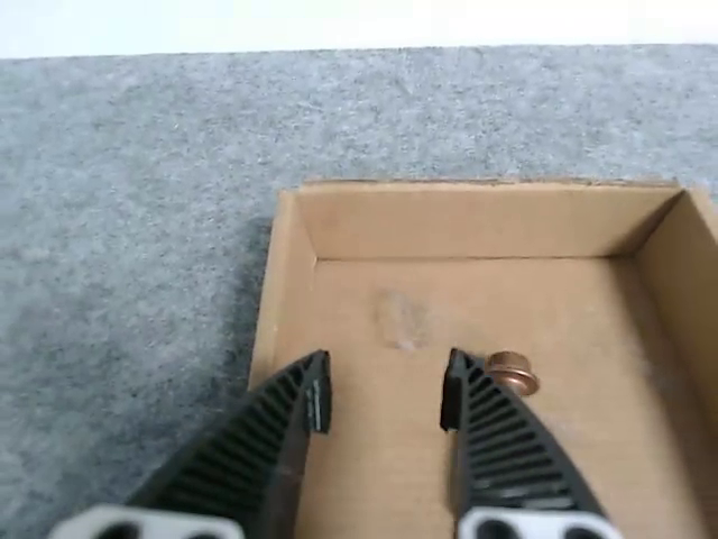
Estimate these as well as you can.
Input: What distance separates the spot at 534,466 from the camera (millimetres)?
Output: It's 89 millimetres away.
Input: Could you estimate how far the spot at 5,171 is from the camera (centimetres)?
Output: Roughly 25 centimetres from the viewpoint.
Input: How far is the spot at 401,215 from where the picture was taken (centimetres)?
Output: Maybe 19 centimetres.
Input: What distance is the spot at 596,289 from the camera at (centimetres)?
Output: The camera is 20 centimetres from the spot at 596,289.
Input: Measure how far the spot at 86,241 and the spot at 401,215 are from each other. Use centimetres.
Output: Roughly 14 centimetres.
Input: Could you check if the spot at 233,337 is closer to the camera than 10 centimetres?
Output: No.
